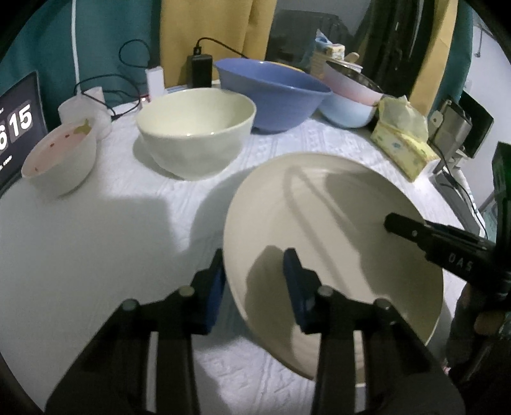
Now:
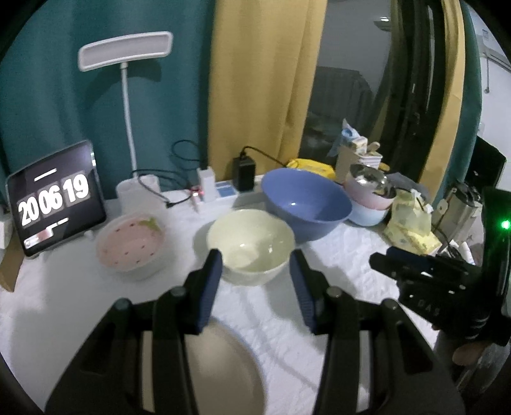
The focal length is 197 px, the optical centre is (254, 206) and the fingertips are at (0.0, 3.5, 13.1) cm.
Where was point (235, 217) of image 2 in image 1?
[178, 96]
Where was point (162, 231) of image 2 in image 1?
[92, 128]
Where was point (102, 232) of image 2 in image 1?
[34, 150]
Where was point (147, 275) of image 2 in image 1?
[74, 186]
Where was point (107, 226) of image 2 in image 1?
[40, 143]
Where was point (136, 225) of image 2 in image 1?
[72, 135]
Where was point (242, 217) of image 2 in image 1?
[187, 96]
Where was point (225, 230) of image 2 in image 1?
[166, 112]
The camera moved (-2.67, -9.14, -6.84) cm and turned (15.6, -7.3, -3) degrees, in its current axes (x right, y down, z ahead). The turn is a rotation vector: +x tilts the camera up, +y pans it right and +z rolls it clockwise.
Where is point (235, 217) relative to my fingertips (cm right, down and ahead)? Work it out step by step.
Same point in image 1: (178, 96)
Lens distortion: too large to triangulate
Depth ≈ 30.1 cm
Right of the camera = (x − centre x) × depth ÷ focal length = (235 − 254) × 30.1 ÷ 197 = -2.9 cm
Down from the camera = (y − centre y) × depth ÷ focal length = (217 − 206) × 30.1 ÷ 197 = 1.7 cm
From the fingertips = (right, down, depth) − fingertips = (-2.9, 1.7, 30.1) − (0.0, 3.5, 13.1) = (-2.9, -1.8, 17.0) cm
Would closing now pinch that exact spot? no
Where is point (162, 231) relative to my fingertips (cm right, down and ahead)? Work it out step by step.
Same point in image 1: (92, 128)
Lens distortion: too large to triangulate
Depth ≈ 27.4 cm
Right of the camera ≈ -14.0 cm
Down from the camera ≈ 3.9 cm
From the fingertips = (right, down, depth) − fingertips = (-14.0, 3.9, 27.4) − (0.0, 3.5, 13.1) = (-14.0, 0.4, 14.3) cm
Would closing now pinch that exact spot? no
